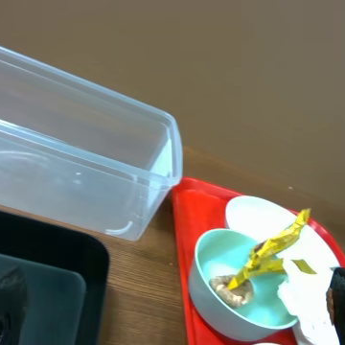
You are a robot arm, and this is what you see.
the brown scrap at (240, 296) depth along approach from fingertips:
0.15 meters
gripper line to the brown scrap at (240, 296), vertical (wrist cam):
Down: 0.17 meters
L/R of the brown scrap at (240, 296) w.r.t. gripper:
Right
